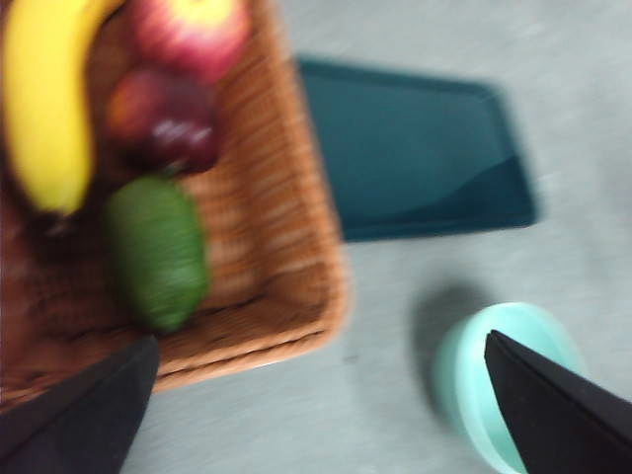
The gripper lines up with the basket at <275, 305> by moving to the left.
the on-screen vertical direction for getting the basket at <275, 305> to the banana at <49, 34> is up
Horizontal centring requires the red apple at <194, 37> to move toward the right.
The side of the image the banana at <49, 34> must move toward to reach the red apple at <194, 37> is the right.
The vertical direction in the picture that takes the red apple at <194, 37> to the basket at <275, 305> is down.
